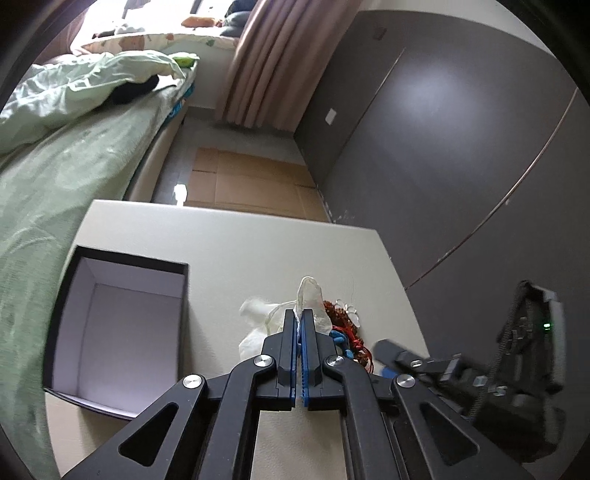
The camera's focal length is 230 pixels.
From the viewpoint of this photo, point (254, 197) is 994 mm away.
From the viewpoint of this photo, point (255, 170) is 1127 mm away.
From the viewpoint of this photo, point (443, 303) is 550 mm away.
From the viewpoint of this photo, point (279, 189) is 1099 mm away.
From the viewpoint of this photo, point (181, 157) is 982 mm away.
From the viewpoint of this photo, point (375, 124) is 809 mm away.
